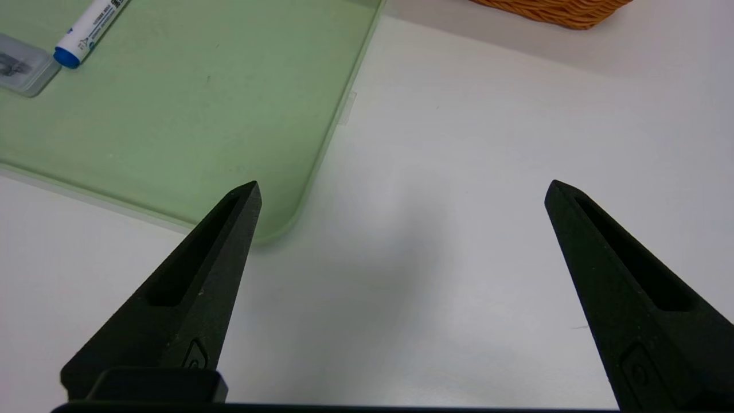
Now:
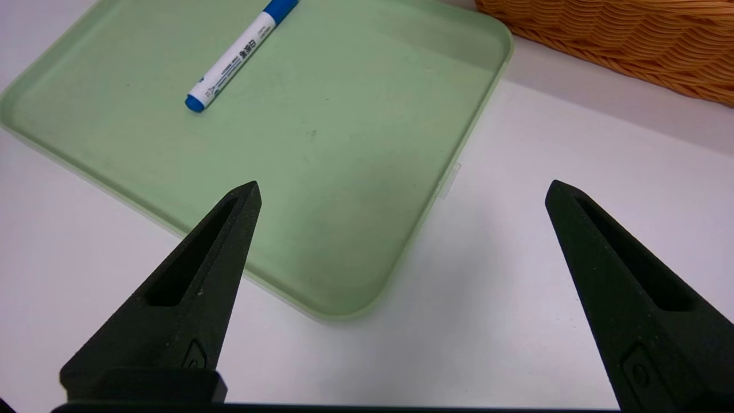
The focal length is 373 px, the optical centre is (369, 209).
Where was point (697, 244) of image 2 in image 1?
[550, 136]
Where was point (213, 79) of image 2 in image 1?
[84, 30]
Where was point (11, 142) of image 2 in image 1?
out of view
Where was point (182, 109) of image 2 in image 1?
[54, 64]
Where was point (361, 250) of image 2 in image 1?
[273, 180]
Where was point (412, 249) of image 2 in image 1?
[321, 172]
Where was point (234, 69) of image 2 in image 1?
[108, 19]
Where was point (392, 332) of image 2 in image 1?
[312, 247]
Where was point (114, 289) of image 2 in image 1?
[4, 261]
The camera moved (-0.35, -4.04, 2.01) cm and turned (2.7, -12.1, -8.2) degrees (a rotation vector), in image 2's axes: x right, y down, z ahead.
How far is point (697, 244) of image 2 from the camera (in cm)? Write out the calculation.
Same point in image 1: (550, 136)
Lens distortion: small
Corrected for the turn = (550, 136) rotated by (-2.7, 12.1, 8.2) degrees = (667, 181)
Shift in y = 181 - 244 = -63 px
Pixels from centre = 181 - 209 = -28 px
Depth = (focal length * move down - pixels from centre * move ahead) / shift = (373 * (-4.04) - (-28) * 2.01) / (-63) = (-1506.92 - (-56.28)) / (-63) = -1450.64 / (-63) = 23.0 cm
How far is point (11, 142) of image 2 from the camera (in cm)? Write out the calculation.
Same point in image 1: out of view, so can't triangulate
Estimated depth: about 31.8 cm
